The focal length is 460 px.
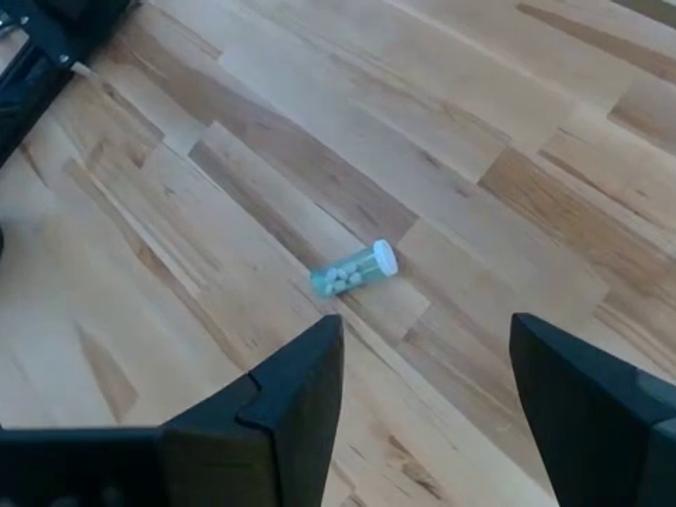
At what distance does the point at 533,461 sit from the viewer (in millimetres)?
273

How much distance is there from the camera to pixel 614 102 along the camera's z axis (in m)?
0.299

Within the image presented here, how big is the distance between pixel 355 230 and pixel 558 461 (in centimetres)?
28.8

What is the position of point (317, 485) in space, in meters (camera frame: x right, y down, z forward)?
(-0.003, 0.042, 0.083)

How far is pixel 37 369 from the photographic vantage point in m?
0.470

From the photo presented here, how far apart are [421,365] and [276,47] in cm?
32.1

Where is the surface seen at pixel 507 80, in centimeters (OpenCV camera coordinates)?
(13.0, -13.2, 33.5)

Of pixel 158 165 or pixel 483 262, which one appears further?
pixel 158 165

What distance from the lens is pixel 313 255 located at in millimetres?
371

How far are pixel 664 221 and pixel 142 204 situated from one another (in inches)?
17.37

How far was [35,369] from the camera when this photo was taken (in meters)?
0.471

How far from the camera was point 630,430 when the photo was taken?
0.058m

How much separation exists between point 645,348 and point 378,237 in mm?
196

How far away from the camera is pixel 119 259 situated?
1.506 ft

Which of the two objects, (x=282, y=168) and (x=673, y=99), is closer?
(x=673, y=99)

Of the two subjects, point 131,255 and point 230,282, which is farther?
point 131,255

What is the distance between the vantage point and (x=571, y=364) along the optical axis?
7.4 centimetres

